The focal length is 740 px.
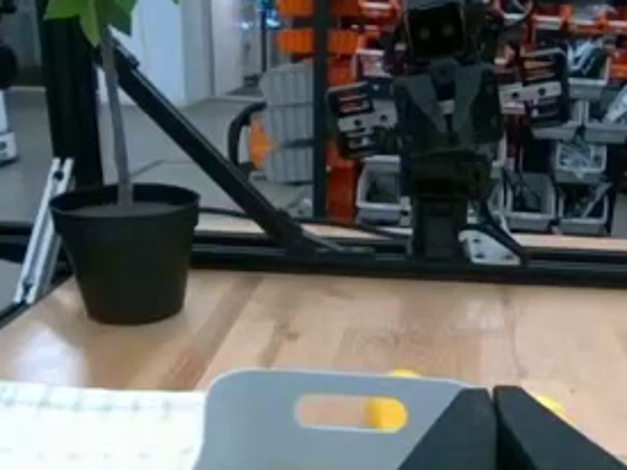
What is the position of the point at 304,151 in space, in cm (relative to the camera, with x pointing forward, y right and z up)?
(267.9, -2.2, 29.1)

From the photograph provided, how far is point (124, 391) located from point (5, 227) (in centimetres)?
36.7

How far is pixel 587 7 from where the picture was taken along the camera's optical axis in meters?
2.01

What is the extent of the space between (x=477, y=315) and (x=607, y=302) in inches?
5.39

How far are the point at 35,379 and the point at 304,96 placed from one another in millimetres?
2174

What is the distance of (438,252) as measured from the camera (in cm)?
72.1

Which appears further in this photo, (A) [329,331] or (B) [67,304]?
(B) [67,304]

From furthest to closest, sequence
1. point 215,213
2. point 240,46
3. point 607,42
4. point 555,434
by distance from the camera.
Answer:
point 240,46 > point 607,42 > point 215,213 > point 555,434

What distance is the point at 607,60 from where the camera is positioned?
2.02 m

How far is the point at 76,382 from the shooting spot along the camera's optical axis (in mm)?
512

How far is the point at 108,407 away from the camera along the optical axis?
0.45 metres

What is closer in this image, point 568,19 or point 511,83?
point 511,83

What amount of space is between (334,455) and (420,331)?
222mm

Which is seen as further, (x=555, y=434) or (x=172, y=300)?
(x=172, y=300)

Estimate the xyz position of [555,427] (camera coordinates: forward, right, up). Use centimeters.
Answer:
(8.3, 2.9, -2.3)

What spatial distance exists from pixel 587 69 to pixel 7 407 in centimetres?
191.8

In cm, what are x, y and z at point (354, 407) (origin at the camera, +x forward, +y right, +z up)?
(46.7, 2.7, -11.1)

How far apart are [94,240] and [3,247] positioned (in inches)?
8.42

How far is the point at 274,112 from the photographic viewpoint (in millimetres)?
2705

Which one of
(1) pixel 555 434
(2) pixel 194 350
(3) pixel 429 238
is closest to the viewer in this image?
(1) pixel 555 434

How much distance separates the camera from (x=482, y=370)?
1.708 feet

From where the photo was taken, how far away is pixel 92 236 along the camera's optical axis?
57.5 centimetres

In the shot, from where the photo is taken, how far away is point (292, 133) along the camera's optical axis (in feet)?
8.80
